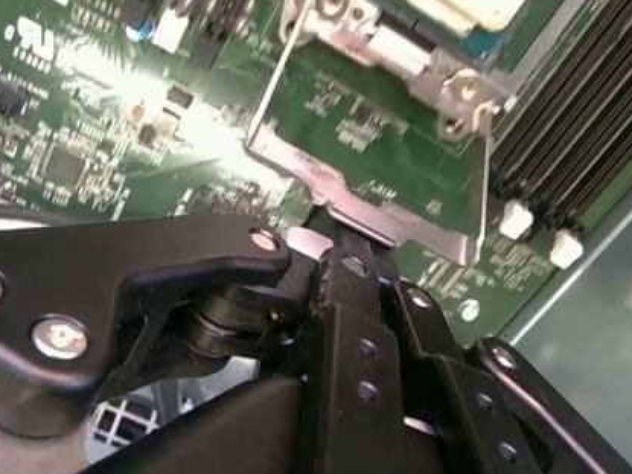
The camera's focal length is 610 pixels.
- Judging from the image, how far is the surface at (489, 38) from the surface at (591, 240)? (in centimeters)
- ~7.9 cm
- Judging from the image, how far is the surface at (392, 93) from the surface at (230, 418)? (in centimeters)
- ~13.1 cm
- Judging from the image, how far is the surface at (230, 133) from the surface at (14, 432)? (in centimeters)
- ~13.5 cm
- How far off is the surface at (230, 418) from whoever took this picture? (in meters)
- 0.074 m from the camera.
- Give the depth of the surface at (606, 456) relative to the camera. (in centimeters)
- I'd say 10.2 cm.
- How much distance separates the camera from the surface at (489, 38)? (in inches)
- Looks like 6.7 in.
